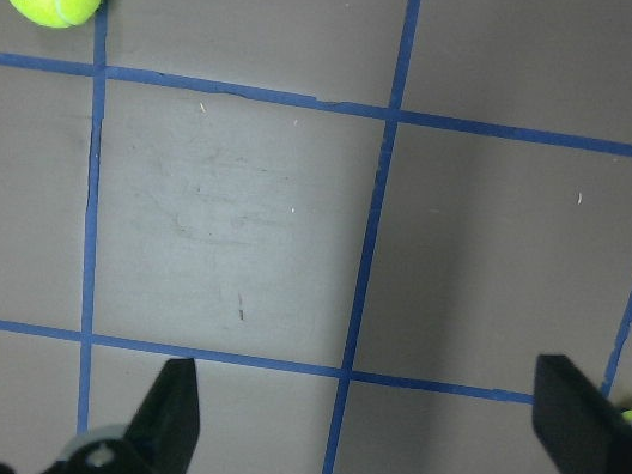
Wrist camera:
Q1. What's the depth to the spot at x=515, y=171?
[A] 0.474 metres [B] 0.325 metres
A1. [A]

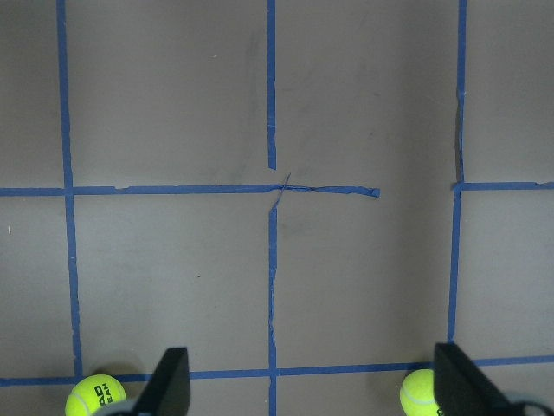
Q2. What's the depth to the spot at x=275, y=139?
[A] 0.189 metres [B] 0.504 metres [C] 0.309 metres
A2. [B]

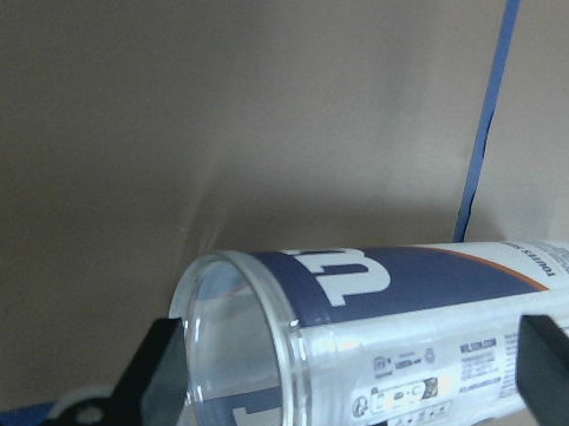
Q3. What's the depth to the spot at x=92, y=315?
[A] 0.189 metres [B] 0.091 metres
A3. [A]

